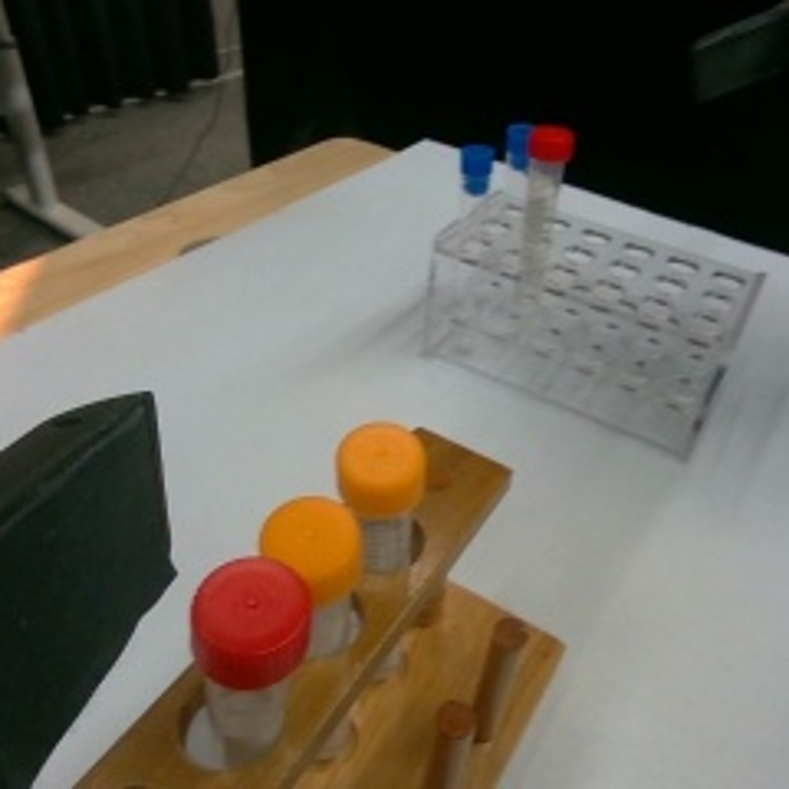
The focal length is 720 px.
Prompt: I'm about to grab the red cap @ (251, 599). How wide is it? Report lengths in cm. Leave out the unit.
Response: 2.0

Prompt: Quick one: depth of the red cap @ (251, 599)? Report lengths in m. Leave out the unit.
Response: 0.125

